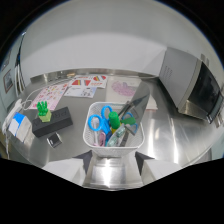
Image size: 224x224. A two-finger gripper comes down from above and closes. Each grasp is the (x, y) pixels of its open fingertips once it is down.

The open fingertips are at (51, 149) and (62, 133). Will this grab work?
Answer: Yes

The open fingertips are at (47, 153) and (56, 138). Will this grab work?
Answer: No

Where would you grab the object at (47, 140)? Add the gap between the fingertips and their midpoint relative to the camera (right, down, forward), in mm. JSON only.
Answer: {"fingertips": [[46, 147], [65, 136]], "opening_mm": 77, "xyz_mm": [-171, 90, 214]}

